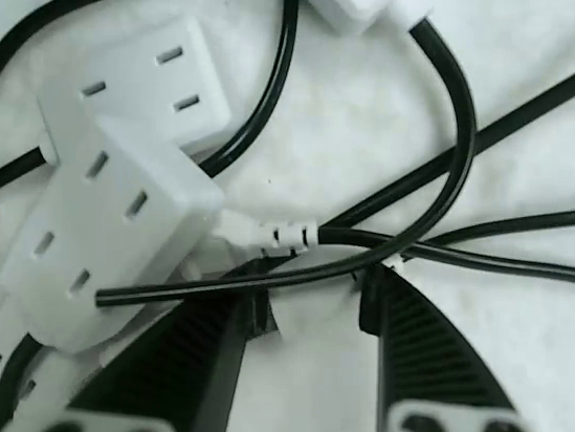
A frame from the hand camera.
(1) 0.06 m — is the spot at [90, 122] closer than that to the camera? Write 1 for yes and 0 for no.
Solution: 0
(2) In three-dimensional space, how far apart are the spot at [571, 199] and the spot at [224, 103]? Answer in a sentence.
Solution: The distance is about 0.087 m.
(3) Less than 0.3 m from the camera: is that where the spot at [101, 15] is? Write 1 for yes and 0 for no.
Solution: 1
